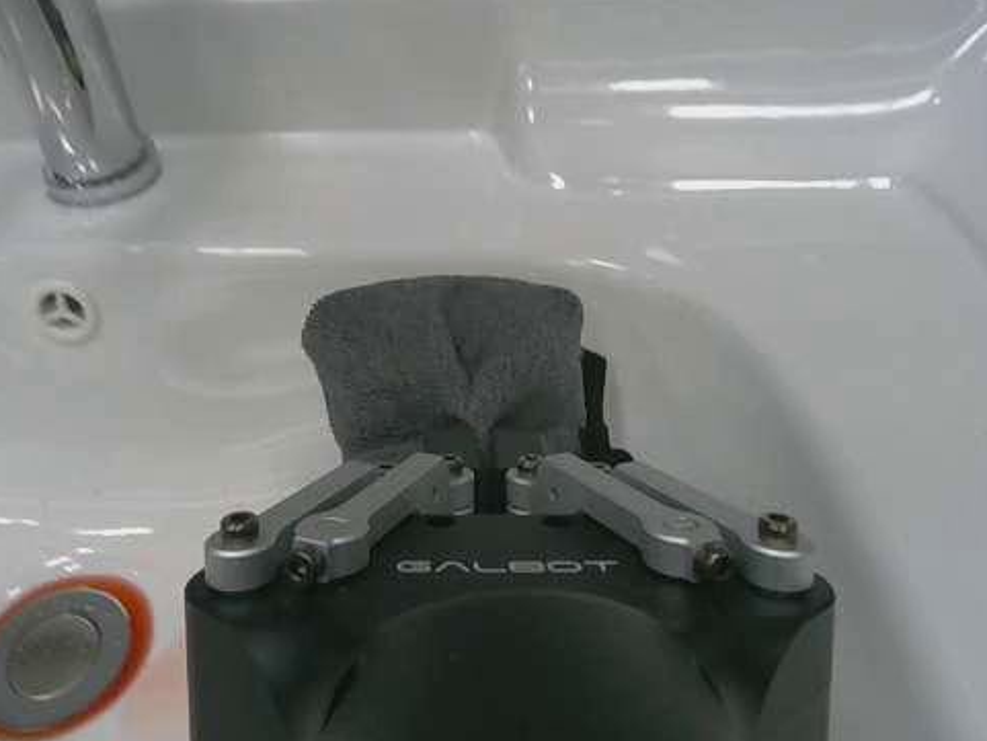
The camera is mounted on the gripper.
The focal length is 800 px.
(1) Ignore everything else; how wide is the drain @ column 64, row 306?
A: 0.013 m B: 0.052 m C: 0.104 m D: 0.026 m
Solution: D
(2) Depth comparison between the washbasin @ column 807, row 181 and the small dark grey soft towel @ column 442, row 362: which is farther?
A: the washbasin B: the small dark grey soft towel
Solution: A
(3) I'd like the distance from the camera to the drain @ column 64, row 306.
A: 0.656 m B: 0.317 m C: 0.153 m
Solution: B
